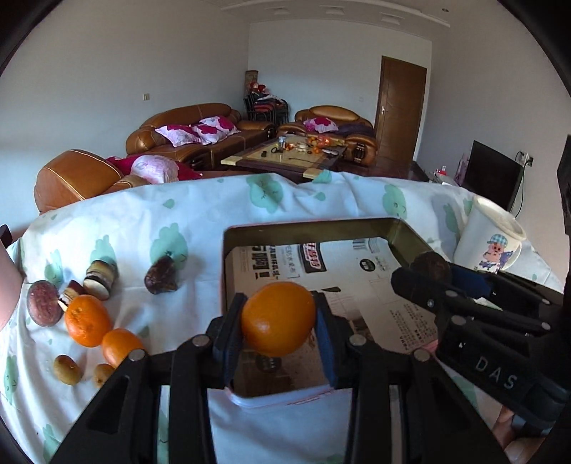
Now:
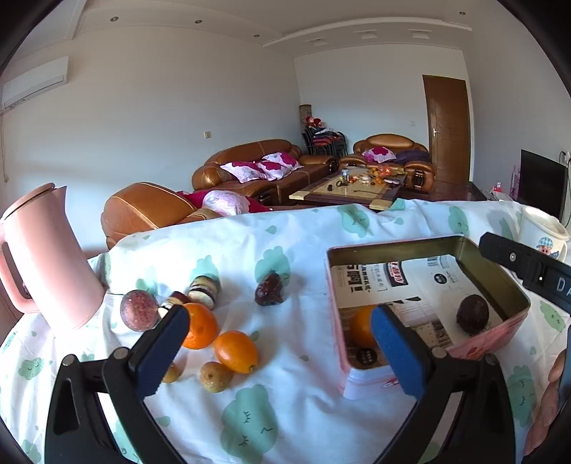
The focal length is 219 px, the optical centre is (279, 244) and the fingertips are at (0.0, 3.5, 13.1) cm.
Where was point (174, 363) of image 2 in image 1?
[75, 363]
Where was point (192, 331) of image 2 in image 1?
[83, 328]
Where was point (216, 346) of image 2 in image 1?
[102, 346]
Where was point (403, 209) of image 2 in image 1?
[328, 182]
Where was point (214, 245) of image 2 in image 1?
[111, 223]
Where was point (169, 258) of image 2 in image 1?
[71, 240]
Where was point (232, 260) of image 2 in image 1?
[129, 240]
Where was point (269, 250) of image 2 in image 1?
[165, 228]
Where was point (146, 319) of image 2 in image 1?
[48, 314]
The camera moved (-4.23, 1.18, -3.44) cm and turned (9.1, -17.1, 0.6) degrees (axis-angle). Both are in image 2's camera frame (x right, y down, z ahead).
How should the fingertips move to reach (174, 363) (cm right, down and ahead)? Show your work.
Match in image 1: (75, 363)
Lens distortion: too large to triangulate
Depth by eye ≈ 17.4 cm
Right of the camera ≈ -10.3 cm
Down from the camera ≈ 11.8 cm
Offset = (right, down, depth) - fingertips = (-10.3, 11.8, 17.4) - (0.0, 3.5, 13.1) = (-10.3, 8.3, 4.3) cm
Between the fingers? no
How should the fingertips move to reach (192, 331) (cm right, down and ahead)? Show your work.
Match in image 1: (83, 328)
Lens distortion: too large to triangulate
Depth by eye ≈ 17.7 cm
Right of the camera ≈ -7.8 cm
Down from the camera ≈ 7.9 cm
Offset = (right, down, depth) - fingertips = (-7.8, 7.9, 17.7) - (0.0, 3.5, 13.1) = (-7.8, 4.4, 4.6) cm
Between the fingers? no
